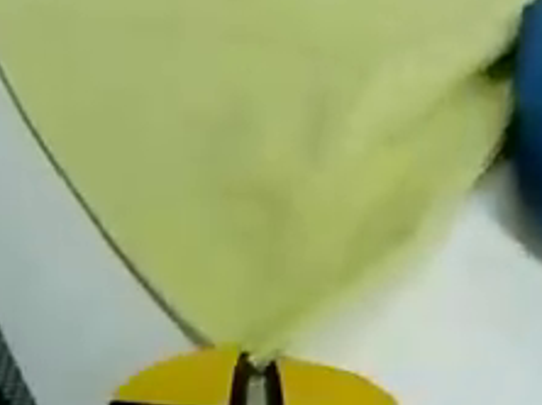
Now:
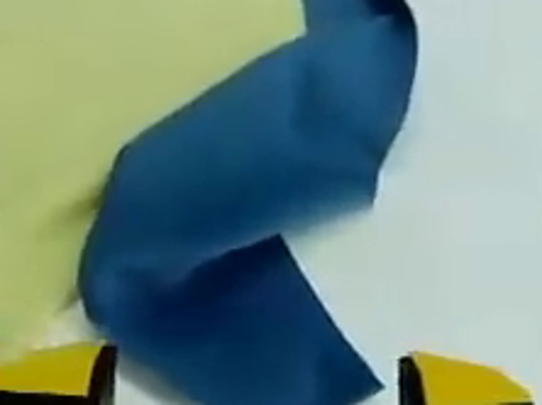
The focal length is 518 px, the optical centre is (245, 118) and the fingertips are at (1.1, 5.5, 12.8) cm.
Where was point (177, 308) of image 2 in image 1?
out of view
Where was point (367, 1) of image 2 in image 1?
out of view
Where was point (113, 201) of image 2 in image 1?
[529, 72]
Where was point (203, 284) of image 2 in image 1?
out of view
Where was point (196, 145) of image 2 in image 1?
out of view
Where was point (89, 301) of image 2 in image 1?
[540, 177]
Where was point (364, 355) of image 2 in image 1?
out of view
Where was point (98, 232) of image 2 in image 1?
[526, 104]
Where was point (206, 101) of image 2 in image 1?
out of view
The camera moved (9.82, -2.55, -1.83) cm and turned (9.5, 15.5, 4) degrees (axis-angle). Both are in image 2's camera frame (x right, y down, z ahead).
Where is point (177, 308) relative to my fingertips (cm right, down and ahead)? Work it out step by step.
Same point in image 1: out of view, so can't triangulate
Depth by eye ~ 16.8 cm
Right of the camera ~ -2.4 cm
Down from the camera ~ 6.5 cm
Offset = (right, down, depth) - fingertips = (-2.4, 6.5, 16.8) - (1.1, 5.5, 12.8) = (-3.5, 1.0, 4.0) cm
Between the fingers? no
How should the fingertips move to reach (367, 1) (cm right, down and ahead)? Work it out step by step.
Same point in image 1: out of view, so can't triangulate
Depth by eye ~ 34.0 cm
Right of the camera ~ 8.3 cm
Down from the camera ~ -8.0 cm
Offset = (right, down, depth) - fingertips = (8.3, -8.0, 34.0) - (1.1, 5.5, 12.8) = (7.2, -13.5, 21.2) cm
Between the fingers? no
